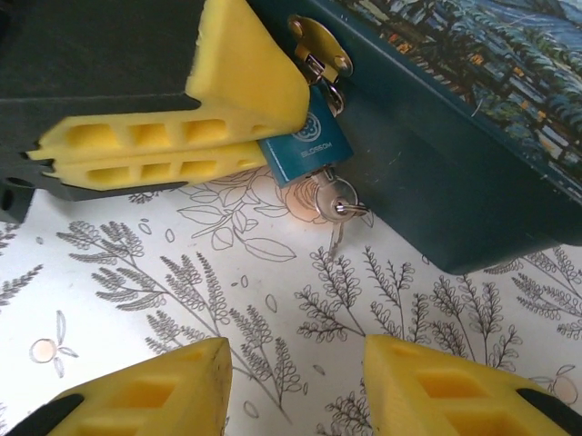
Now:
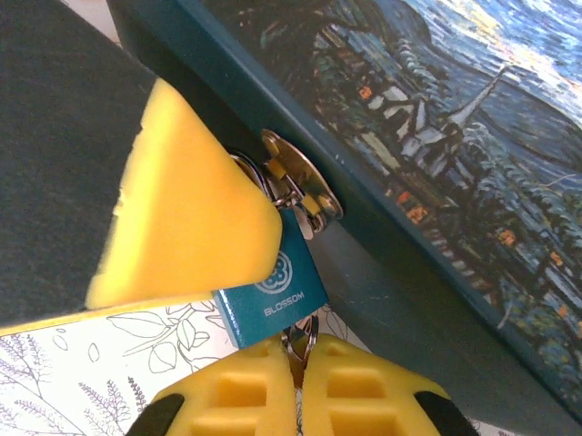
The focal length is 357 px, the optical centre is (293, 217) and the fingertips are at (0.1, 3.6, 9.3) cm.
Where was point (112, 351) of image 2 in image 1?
[183, 234]
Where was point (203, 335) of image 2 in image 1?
[253, 222]
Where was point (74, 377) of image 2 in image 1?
[156, 253]
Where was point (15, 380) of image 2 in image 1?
[116, 254]
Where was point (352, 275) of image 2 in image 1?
[372, 148]
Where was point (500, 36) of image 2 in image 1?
out of view
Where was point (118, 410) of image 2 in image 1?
[192, 276]
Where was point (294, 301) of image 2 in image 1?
[324, 148]
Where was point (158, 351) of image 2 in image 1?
[219, 234]
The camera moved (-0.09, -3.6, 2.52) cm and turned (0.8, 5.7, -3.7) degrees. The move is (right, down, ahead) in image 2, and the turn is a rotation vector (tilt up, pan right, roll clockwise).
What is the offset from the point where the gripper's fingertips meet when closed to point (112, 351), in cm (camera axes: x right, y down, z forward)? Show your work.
Match in image 1: (183, 234)
Lens distortion: small
With the camera's turn undone = (183, 234) rotated by (-0.8, -5.7, 3.7) degrees = (142, 231)
Disparity in y = 231 - 351 = -120 px
Pixels from centre = 231 - 217 = 14 px
Depth = (focal length * move down - pixels from centre * move ahead) / disparity = (357 * (-3.6) - 14 * 2.52) / (-120) = (-1285.2 - 35.28) / (-120) = -1320.48 / (-120) = 11.0 cm
Right of the camera = (x - centre x) * depth / focal length = (112 - 293) * 11.0 / 357 = -5.6 cm
Down from the camera = (y - centre y) * depth / focal length = (351 - 217) * 11.0 / 357 = 4.1 cm
From the fingertips = (right, down, depth) - fingertips = (-5.6, 4.1, 11.0) - (0.1, 3.6, 9.3) = (-5.7, 0.5, 1.7) cm
If I closed now, would that point be between the fingertips? no
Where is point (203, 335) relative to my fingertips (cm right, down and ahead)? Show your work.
Match in image 1: (253, 222)
Lens distortion: small
With the camera's turn undone = (253, 222) rotated by (-0.8, -5.7, 3.7) degrees = (216, 223)
Disparity in y = 223 - 335 = -112 px
Pixels from centre = 223 - 217 = 6 px
Depth = (focal length * move down - pixels from centre * move ahead) / disparity = (357 * (-3.6) - 6 * 2.52) / (-112) = (-1285.2 - 15.12) / (-112) = -1300.32 / (-112) = 11.6 cm
Right of the camera = (x - centre x) * depth / focal length = (203 - 293) * 11.6 / 357 = -2.9 cm
Down from the camera = (y - centre y) * depth / focal length = (335 - 217) * 11.6 / 357 = 3.8 cm
From the fingertips = (right, down, depth) - fingertips = (-2.9, 3.8, 11.6) - (0.1, 3.6, 9.3) = (-3.0, 0.2, 2.3) cm
If I closed now, would that point be between the fingertips? no
